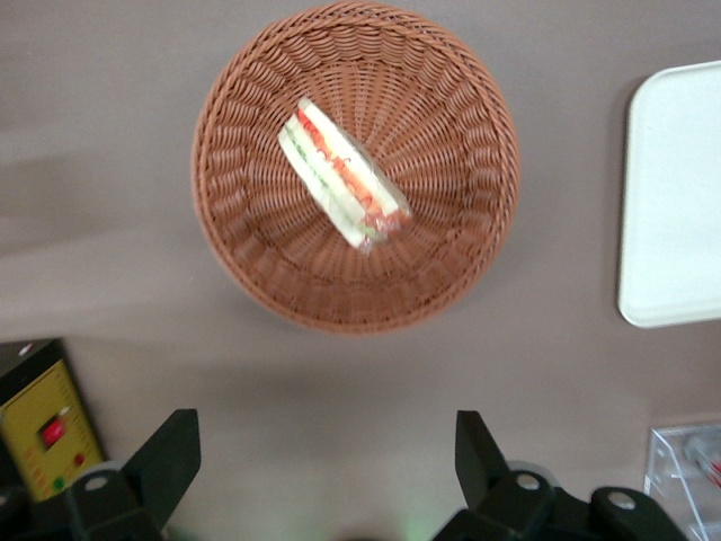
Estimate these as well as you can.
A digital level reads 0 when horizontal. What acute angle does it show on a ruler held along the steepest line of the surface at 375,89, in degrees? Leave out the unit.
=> 3
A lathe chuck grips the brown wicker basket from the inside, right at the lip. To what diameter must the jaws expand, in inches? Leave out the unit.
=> 10.8
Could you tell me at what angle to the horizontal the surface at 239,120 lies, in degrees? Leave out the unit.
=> 61
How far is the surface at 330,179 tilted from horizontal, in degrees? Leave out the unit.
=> 44
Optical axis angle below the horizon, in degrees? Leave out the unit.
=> 71
